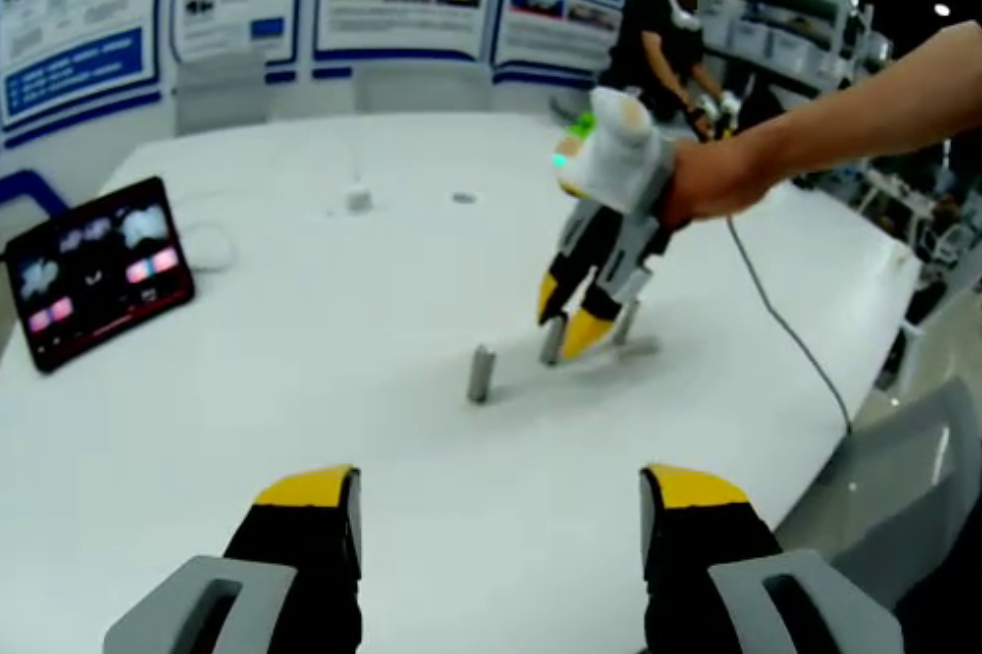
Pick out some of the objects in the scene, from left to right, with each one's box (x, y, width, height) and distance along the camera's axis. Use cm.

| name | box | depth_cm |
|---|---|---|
| gray chair | [175, 53, 94, 83] | 144.3 |
| gray chair | [354, 61, 139, 53] | 104.6 |
| small metal cylinder | [467, 346, 28, 59] | 30.0 |
| small metal cylinder | [540, 312, 28, 55] | 35.4 |
| white storage bin | [701, 12, 34, 39] | 216.7 |
| white storage bin | [727, 20, 43, 43] | 198.7 |
| white storage bin | [768, 29, 53, 52] | 174.0 |

